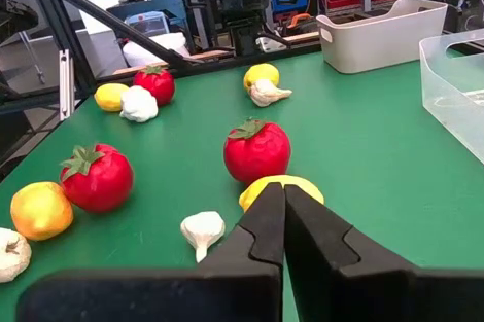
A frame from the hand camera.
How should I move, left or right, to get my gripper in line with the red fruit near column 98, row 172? Left.
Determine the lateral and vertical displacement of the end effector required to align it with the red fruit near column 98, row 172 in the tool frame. Left by 16.0 centimeters, then down by 8.7 centimeters.
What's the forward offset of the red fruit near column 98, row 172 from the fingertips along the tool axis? 19.5 centimeters.
